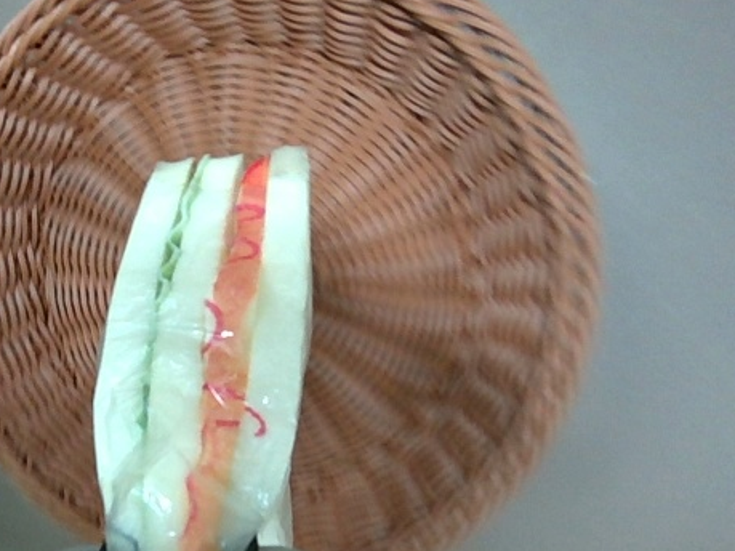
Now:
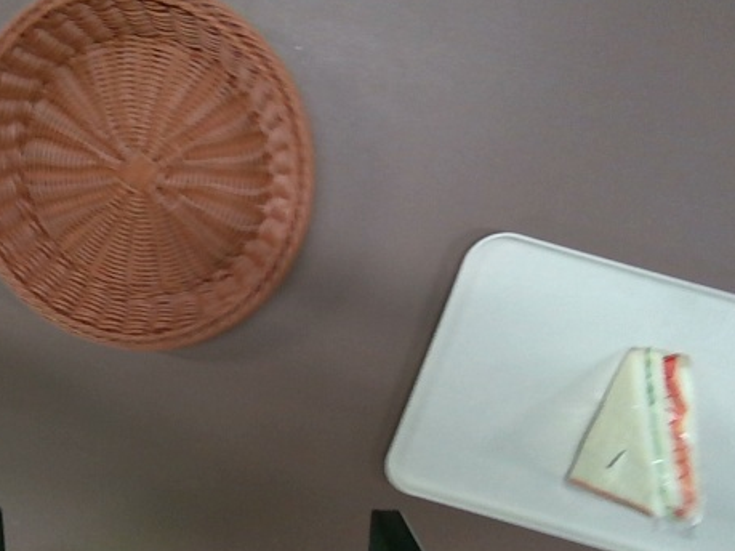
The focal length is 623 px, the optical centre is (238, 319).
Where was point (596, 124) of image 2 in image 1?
out of view
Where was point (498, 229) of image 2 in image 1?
out of view
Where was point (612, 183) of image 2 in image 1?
out of view
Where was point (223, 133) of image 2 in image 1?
[407, 270]
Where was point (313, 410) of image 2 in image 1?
out of view
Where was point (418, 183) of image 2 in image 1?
[693, 463]
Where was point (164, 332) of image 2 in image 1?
out of view
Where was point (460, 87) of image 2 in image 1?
out of view
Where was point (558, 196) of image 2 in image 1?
out of view
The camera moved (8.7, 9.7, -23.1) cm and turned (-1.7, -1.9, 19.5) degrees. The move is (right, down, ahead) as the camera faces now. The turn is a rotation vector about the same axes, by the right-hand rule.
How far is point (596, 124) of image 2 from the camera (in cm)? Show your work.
Same point in image 1: out of view, so can't triangulate
Depth by eye ≈ 49.5 cm
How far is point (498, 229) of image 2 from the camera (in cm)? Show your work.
Same point in image 1: out of view, so can't triangulate
Depth by eye ≈ 52.8 cm
